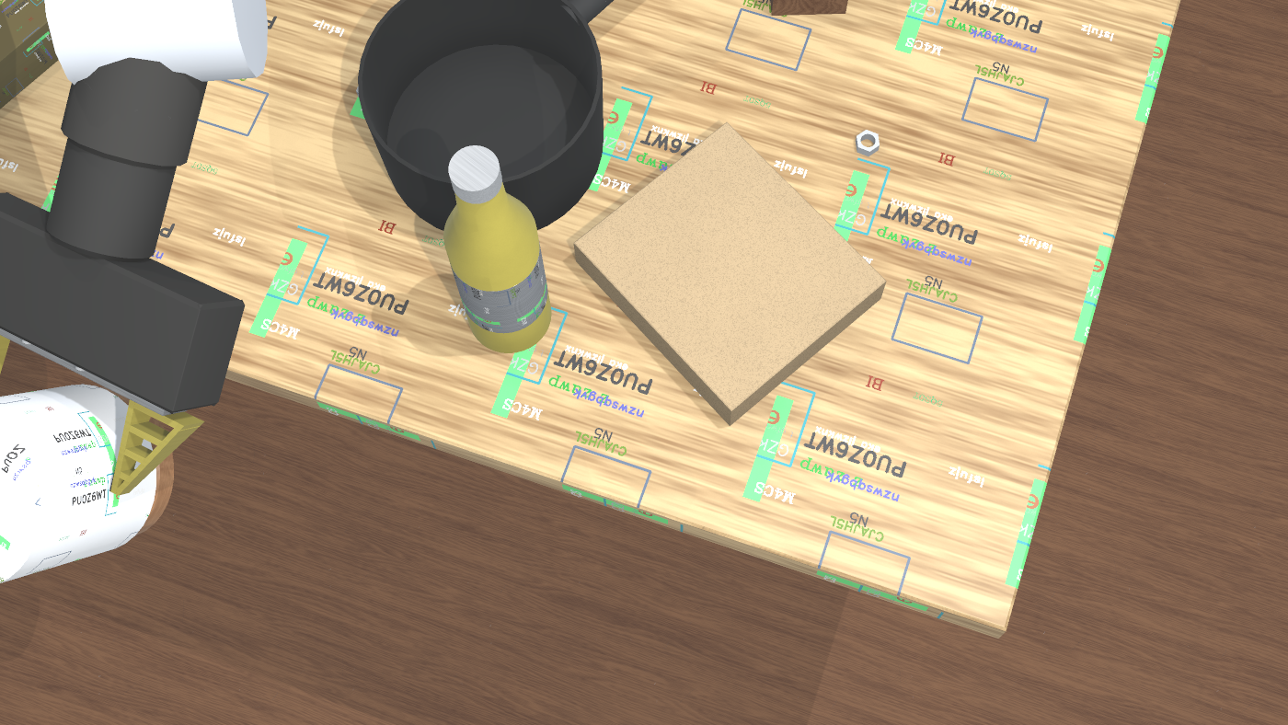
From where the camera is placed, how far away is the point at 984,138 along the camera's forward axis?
1.22m

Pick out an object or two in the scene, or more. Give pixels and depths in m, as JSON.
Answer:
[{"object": "jar", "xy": [69, 478], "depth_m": 0.769}, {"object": "bottle", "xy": [495, 256], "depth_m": 1.025}]

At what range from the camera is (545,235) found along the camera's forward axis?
1.20 m

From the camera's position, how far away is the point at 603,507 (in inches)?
78.34

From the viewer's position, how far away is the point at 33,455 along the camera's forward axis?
0.75m

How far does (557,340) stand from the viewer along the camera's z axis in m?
1.17

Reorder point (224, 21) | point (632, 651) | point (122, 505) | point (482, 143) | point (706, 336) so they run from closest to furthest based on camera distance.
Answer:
1. point (224, 21)
2. point (122, 505)
3. point (706, 336)
4. point (482, 143)
5. point (632, 651)

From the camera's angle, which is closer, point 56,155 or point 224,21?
point 224,21

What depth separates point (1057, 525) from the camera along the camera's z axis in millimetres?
1974

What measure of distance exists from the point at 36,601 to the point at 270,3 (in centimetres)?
99.2

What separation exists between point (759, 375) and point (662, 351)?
0.254 feet

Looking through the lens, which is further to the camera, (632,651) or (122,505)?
(632,651)

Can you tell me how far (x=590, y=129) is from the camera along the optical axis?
44.76 inches

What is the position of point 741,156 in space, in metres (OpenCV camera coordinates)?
(0.071, -0.148, 1.181)

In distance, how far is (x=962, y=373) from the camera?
3.800 ft

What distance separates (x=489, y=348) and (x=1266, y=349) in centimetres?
125.0

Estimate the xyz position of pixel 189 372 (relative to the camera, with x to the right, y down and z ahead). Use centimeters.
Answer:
(-20.9, 0.4, 75.5)

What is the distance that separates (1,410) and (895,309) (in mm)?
636
